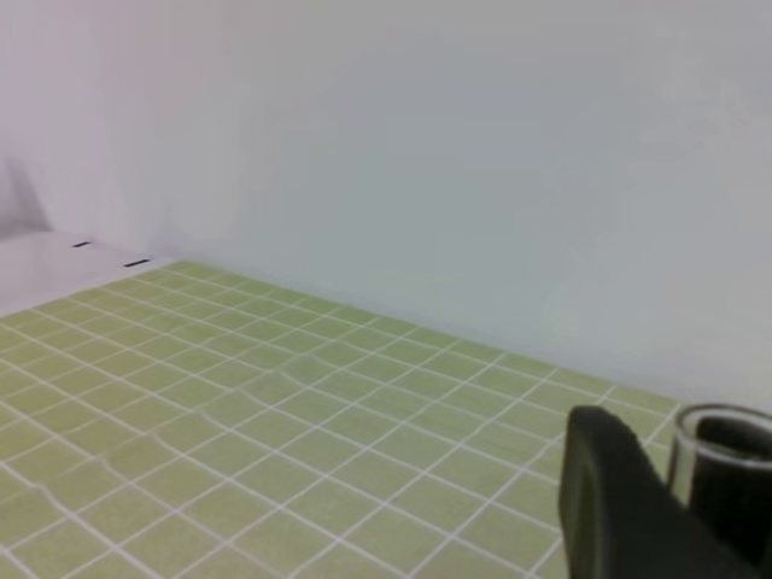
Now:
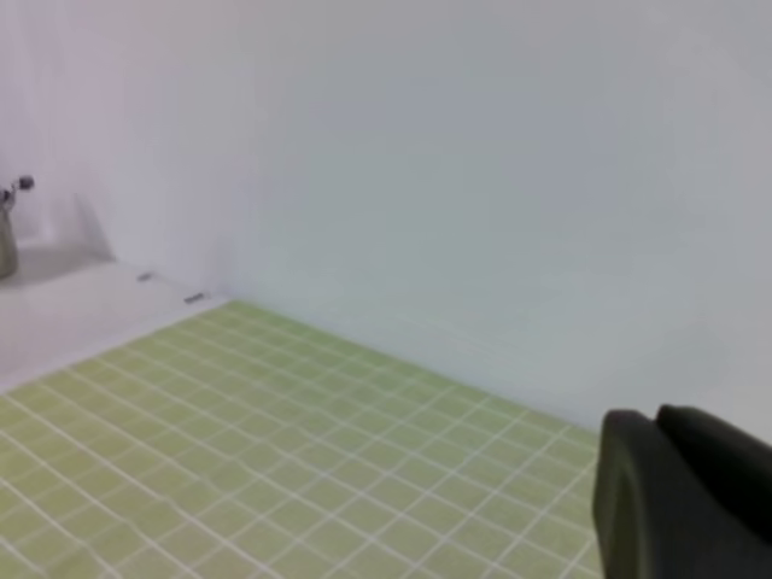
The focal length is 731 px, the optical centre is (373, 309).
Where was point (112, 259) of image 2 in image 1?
[48, 229]
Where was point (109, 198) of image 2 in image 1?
[40, 153]
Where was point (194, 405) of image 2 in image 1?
[109, 371]
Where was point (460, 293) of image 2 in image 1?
[461, 216]
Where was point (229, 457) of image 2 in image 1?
[144, 432]
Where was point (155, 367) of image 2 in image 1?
[67, 330]
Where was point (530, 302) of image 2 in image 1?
[557, 215]
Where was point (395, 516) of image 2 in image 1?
[374, 503]
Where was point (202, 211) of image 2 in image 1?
[142, 153]
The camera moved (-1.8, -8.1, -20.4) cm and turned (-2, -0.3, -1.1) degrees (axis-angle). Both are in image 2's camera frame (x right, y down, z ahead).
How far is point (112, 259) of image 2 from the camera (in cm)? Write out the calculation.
Match in image 1: (48, 229)
Lens distortion: small
With the camera's turn undone = (48, 229) rotated by (2, 0.3, 1.1) degrees = (53, 197)
Parallax in y = 197 - 259 = -62 px
Pixels from centre = 197 - 309 = -112 px
Depth = (focal length × move down - pixels from centre × move ahead) / parallax = (731 × (-8.1) - (-112) × (-20.4)) / (-62) = (-5921.1 - 2284.8) / (-62) = -8205.9 / (-62) = 132.4 cm
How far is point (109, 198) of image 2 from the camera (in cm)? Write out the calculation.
Match in image 1: (40, 153)
Lens distortion: small
With the camera's turn undone = (40, 153) rotated by (2, 0.3, 1.1) degrees = (45, 120)
Parallax in y = 120 - 198 = -78 px
Pixels from centre = 120 - 309 = -189 px
Depth = (focal length × move down - pixels from centre × move ahead) / parallax = (731 × (-8.1) - (-189) × (-20.4)) / (-78) = (-5921.1 - 3855.6) / (-78) = -9776.7 / (-78) = 125.3 cm
